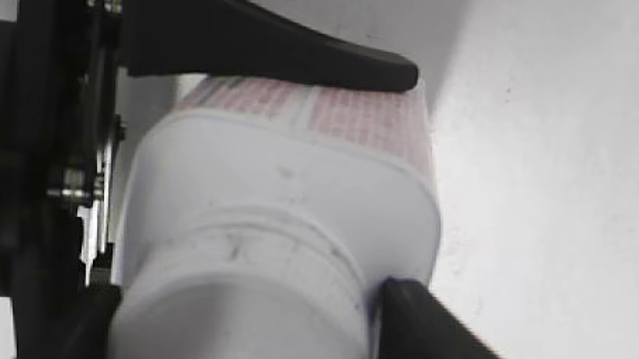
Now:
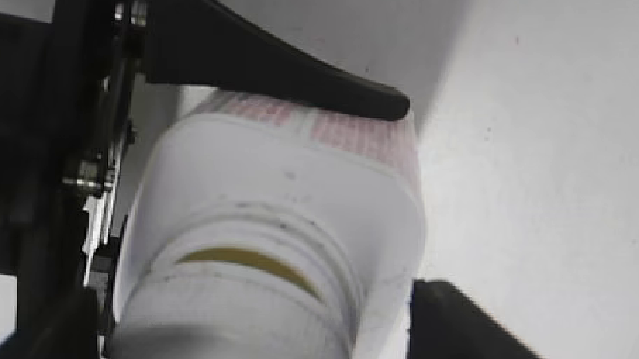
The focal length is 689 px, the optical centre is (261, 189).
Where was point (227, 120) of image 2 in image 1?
[214, 116]
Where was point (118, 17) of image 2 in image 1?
[91, 5]
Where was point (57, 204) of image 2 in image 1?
[44, 218]
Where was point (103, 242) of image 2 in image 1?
[100, 251]
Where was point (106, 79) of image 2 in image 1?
[86, 74]
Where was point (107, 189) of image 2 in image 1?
[98, 197]
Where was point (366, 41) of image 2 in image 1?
[368, 7]
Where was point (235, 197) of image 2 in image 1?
[229, 203]
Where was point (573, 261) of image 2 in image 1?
[610, 225]
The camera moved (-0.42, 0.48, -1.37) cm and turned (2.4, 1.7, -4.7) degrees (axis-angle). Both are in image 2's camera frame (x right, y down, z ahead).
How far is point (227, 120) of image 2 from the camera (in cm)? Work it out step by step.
Same point in image 1: (214, 116)
Lens distortion: small
Without the rotation = (214, 116) rotated by (-2.4, -1.7, 4.7) degrees = (199, 140)
Parallax in x = 199 - 227 = -28 px
Pixels from centre = 199 - 261 = -62 px
Depth = (focal length * move right - pixels from centre * move ahead) / parallax = (689 * (-0.42) - (-62) * (-1.37)) / (-28) = (-289.38 - 84.94) / (-28) = -374.32 / (-28) = 13.4 cm
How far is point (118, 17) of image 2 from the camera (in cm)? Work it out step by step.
Same point in image 1: (91, 5)
Lens distortion: small
Without the rotation = (91, 5) rotated by (-2.4, -1.7, 4.7) degrees = (86, 20)
Parallax in x = 86 - 118 = -32 px
Pixels from centre = 86 - 261 = -175 px
Depth = (focal length * move right - pixels from centre * move ahead) / parallax = (689 * (-0.42) - (-175) * (-1.37)) / (-32) = (-289.38 - 239.75) / (-32) = -529.13 / (-32) = 16.5 cm
